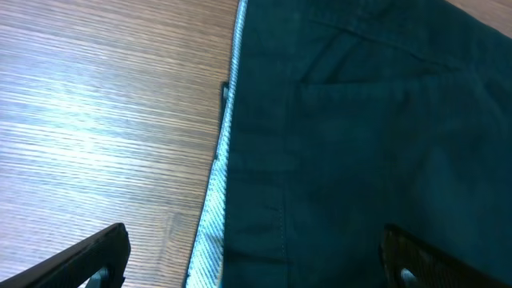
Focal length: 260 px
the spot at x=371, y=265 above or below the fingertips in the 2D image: below
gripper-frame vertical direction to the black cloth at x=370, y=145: down
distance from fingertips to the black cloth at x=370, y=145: 15.6 centimeters
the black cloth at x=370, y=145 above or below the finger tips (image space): above
